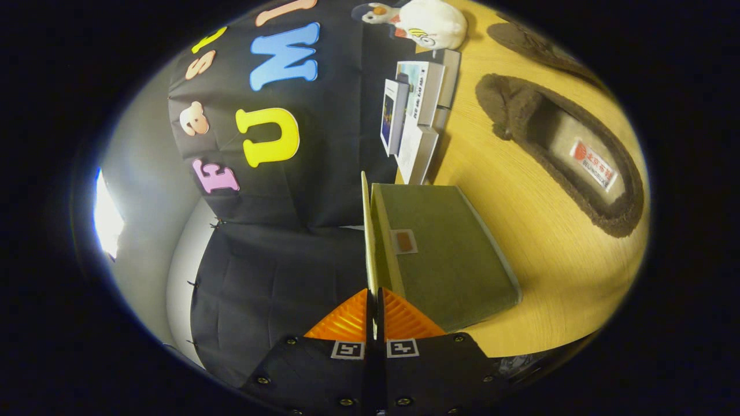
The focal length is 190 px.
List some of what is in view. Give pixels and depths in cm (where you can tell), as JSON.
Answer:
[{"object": "dark brown fuzzy slipper", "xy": [520, 115]}, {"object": "white plush duck", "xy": [422, 23]}, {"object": "small orange tag", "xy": [404, 241], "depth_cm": 23.3}, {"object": "wooden bench", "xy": [548, 254]}, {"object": "storage box", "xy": [445, 254], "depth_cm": 22.3}]

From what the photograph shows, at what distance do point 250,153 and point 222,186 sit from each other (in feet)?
1.263

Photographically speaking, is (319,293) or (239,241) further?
(239,241)

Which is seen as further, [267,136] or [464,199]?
[267,136]

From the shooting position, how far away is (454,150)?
0.341m

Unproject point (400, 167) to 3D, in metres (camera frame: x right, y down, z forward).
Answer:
(0.068, -0.147, 0.491)

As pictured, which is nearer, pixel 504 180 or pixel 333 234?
pixel 504 180

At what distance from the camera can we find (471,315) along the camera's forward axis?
16.2 centimetres

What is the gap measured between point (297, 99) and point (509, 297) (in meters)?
0.894

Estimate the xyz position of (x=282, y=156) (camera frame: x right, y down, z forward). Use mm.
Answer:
(-435, -320, 779)

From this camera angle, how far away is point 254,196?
0.961 metres

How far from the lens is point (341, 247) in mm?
1072

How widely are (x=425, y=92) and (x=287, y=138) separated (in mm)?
660

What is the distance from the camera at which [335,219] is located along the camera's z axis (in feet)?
3.773

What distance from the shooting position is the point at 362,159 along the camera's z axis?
2.706 ft

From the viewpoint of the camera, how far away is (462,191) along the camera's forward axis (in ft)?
1.075

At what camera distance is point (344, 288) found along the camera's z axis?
0.897m

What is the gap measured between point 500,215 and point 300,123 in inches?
30.90
